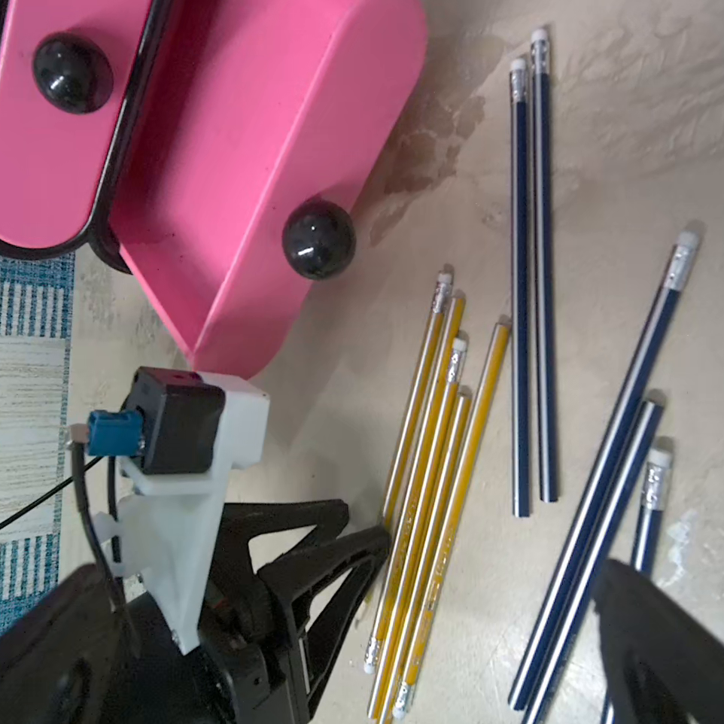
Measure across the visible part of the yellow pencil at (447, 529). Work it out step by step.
Physical size ≈ 19.4 cm
Opposite edges: (397, 717), (504, 317)
Apparent size = √((504 − 397)² + (717 − 317)²) = 414 px
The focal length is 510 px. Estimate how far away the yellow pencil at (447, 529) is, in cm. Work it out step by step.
Distance from the camera = focal length × physical size / apparent size = 510 × 19.4 / 414 = 23.9 cm
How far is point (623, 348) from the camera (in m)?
0.198
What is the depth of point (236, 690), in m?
0.176
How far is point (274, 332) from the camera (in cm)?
24.4
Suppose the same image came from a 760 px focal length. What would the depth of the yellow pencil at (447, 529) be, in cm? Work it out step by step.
Distance from the camera = focal length × physical size / apparent size = 760 × 19.4 / 414 = 35.6 cm
